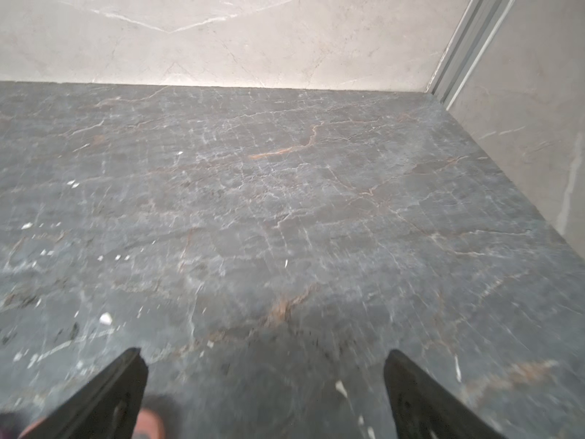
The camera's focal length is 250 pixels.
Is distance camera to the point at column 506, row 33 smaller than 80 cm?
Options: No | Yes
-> Yes
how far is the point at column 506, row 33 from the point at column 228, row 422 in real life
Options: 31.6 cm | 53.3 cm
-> 53.3 cm
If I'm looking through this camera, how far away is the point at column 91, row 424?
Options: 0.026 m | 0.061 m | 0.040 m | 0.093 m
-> 0.061 m
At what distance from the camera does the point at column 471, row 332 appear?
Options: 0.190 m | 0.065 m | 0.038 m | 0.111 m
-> 0.190 m
